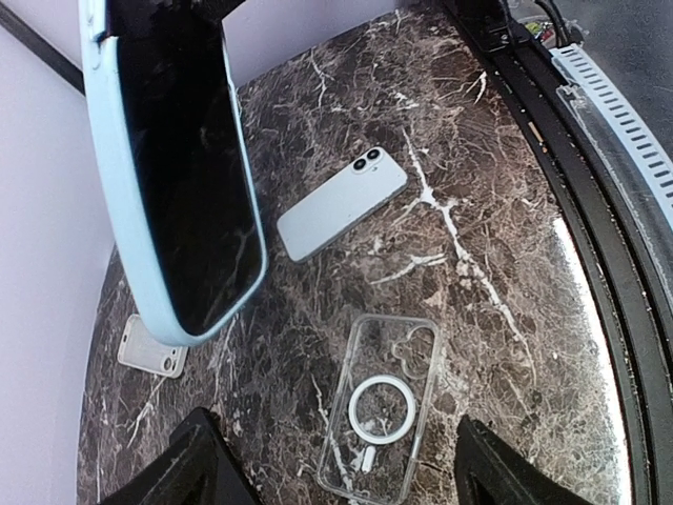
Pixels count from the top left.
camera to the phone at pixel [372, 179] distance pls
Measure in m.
0.363
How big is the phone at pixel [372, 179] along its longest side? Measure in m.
0.146
